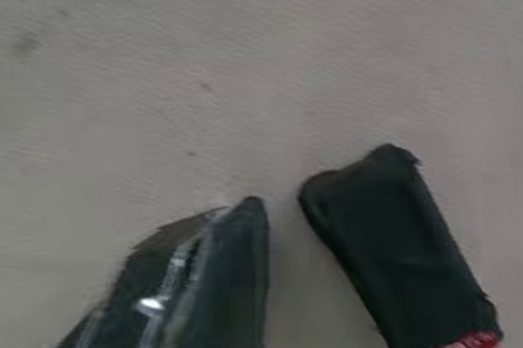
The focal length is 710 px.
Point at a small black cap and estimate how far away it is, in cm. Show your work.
Position in the image: (399, 261)
Opposite edges: (354, 288), (451, 237)
Apparent span = sqrt((451 - 354)^2 + (288 - 237)^2) = 110 px
Real span: about 1.7 cm
Depth = focal length * real span / apparent span = 710 * 1.7 / 110 = 11.0 cm
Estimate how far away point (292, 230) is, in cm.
10.8
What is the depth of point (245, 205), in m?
0.101
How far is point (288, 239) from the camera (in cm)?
10.8
